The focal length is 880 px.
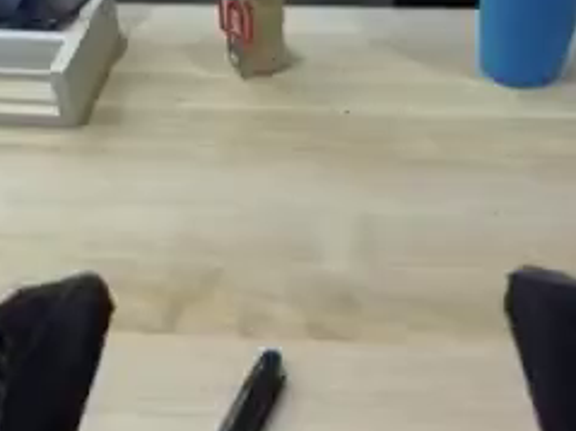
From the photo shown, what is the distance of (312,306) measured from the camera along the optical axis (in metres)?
0.433

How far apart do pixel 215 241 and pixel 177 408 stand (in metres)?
0.106

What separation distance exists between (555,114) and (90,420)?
334 millimetres

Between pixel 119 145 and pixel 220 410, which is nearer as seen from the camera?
pixel 220 410

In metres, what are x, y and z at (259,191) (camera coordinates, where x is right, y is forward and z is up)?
(-0.016, 0.498, 0.013)

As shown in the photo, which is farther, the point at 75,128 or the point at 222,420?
the point at 75,128

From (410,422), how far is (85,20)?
1.081 ft

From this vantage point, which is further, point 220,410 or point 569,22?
point 569,22

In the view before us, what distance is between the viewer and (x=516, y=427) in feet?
1.246

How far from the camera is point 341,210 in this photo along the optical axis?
0.485m

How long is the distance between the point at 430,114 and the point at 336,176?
0.084 m

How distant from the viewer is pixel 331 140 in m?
0.531

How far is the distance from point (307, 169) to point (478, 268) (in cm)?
11.9

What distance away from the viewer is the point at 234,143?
1.742 ft

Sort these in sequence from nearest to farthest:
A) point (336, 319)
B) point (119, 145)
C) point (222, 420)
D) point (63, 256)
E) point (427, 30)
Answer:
1. point (222, 420)
2. point (336, 319)
3. point (63, 256)
4. point (119, 145)
5. point (427, 30)

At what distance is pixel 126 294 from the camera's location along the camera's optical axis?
443 millimetres

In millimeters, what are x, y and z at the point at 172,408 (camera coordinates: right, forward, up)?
(-51, 392, -86)

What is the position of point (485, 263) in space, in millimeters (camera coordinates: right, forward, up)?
(102, 452, -25)

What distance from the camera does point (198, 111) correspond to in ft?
1.820

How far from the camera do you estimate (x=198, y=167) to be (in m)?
0.514

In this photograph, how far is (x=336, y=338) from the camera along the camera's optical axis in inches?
16.47

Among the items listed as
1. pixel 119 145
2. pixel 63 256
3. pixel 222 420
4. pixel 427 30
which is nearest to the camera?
pixel 222 420

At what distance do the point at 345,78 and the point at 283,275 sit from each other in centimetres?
18.1
